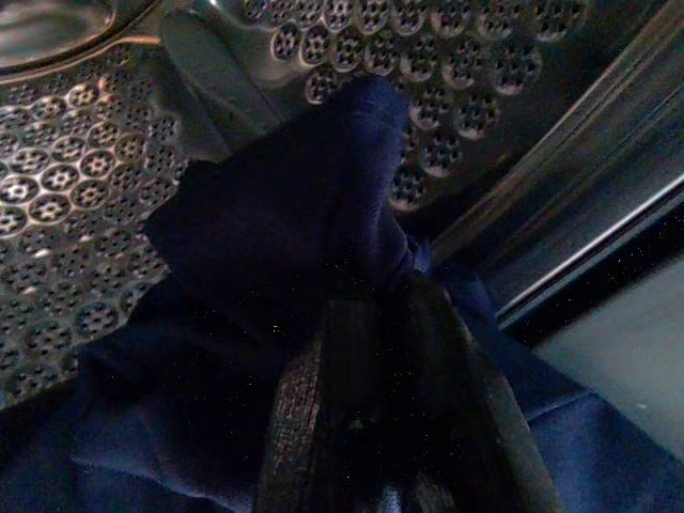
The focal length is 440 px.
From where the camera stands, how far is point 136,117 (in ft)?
1.243

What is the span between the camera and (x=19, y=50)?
1.287 feet

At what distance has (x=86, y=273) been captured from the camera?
324 mm

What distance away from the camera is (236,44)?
36.7 centimetres

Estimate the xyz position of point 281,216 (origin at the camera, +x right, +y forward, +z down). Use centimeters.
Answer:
(-1.5, 10.4, -1.0)

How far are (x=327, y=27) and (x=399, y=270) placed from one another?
30.3 centimetres

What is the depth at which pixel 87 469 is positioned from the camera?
0.126 meters

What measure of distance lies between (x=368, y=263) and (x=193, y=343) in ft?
0.205

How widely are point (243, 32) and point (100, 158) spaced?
0.162 m

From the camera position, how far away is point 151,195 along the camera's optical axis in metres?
0.348

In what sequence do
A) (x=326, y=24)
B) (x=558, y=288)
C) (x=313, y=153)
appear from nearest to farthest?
(x=313, y=153) → (x=558, y=288) → (x=326, y=24)

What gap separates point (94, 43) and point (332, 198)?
1.423ft

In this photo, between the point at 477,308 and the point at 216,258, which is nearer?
the point at 216,258

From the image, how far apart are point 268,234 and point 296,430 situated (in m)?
0.057

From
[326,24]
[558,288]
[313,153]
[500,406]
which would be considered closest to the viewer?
[500,406]

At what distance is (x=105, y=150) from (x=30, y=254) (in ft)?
0.340

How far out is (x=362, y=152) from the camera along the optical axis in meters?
0.091

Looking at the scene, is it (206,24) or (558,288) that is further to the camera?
(206,24)

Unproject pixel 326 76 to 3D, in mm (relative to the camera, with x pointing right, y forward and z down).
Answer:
(-14, 332, -139)

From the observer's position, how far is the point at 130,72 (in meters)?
0.396

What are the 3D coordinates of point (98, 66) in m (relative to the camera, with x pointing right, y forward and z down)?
(-0.230, 0.402, -0.178)

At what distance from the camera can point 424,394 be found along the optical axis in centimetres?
6.3

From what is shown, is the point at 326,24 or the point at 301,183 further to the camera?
the point at 326,24
